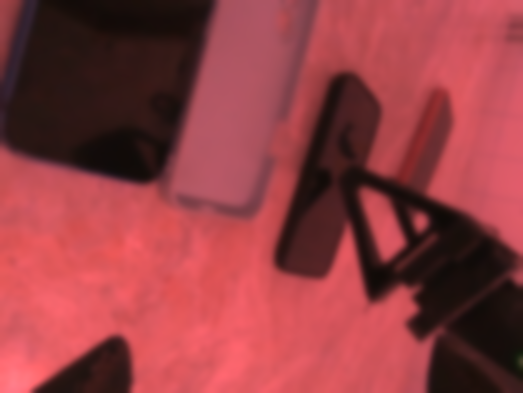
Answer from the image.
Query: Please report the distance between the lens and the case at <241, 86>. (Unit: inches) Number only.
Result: 9.3
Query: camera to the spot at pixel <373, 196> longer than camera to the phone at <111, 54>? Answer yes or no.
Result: Yes
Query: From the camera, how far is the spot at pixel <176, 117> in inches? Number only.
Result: 7.7
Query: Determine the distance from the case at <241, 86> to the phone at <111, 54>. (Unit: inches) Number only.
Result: 3.3
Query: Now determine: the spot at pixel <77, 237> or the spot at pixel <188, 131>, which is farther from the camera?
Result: spot at pixel <188, 131>
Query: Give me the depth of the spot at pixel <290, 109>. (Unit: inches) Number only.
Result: 10.9
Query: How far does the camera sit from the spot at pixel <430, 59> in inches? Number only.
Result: 18.0
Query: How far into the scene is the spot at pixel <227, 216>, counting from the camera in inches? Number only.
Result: 9.7
